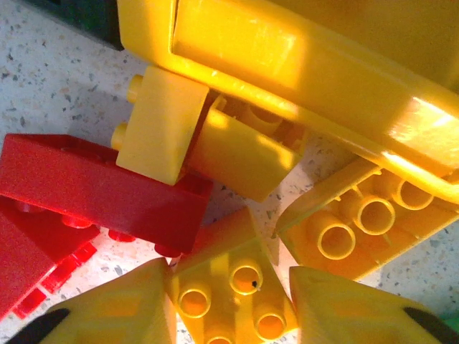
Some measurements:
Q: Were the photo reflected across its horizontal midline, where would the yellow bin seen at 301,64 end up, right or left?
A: right
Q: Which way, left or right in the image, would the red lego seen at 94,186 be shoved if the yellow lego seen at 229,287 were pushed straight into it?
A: left
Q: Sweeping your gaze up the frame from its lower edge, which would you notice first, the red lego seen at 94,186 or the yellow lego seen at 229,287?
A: the yellow lego
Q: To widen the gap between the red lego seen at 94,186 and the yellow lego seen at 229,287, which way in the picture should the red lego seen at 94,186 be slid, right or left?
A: left
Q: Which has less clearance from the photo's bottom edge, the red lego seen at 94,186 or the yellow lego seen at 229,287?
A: the yellow lego
